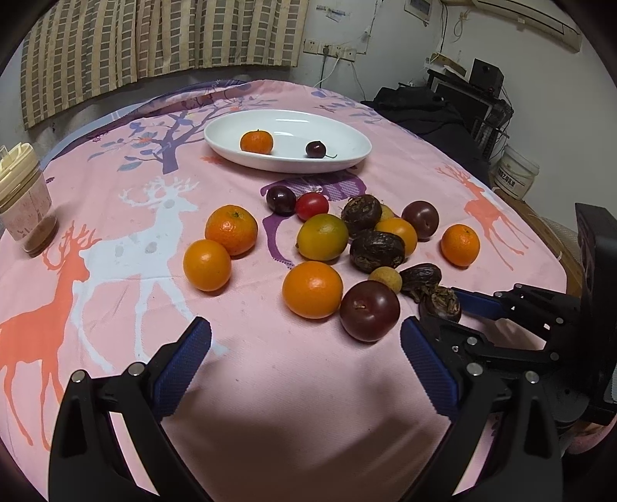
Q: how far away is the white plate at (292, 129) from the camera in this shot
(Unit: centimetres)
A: It's about 38.7 cm away.
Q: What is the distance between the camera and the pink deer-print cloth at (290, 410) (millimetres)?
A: Close to 111 mm.
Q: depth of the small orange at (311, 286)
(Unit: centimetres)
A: Somewhere near 13.9 cm.
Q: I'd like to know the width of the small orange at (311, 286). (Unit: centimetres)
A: 3.7 cm
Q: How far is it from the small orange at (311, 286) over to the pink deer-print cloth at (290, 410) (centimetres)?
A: I get 7.4 cm.
